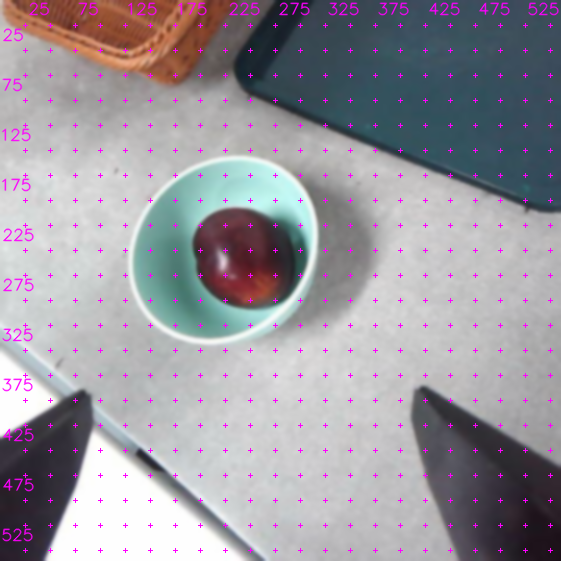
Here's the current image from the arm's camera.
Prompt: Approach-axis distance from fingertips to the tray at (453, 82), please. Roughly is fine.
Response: 272 millimeters.

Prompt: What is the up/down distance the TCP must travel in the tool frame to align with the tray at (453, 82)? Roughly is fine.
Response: 67 millimeters up.

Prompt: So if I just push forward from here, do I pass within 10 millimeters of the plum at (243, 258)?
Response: No.

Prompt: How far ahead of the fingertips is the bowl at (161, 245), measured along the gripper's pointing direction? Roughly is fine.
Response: 226 millimeters.

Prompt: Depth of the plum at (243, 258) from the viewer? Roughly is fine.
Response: 302 millimeters.

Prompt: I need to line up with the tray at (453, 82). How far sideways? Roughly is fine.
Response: 134 millimeters right.

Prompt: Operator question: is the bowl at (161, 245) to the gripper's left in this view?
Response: Yes.

